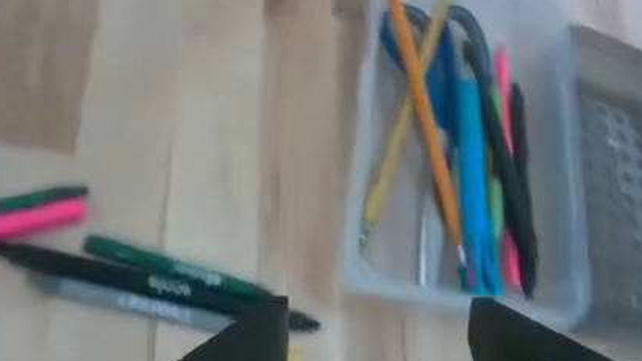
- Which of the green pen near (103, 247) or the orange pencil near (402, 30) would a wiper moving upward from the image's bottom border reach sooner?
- The green pen.
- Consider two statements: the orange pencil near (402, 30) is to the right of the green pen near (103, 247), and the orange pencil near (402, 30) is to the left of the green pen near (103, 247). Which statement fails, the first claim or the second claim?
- The second claim.
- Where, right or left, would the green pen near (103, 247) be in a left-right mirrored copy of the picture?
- Right.
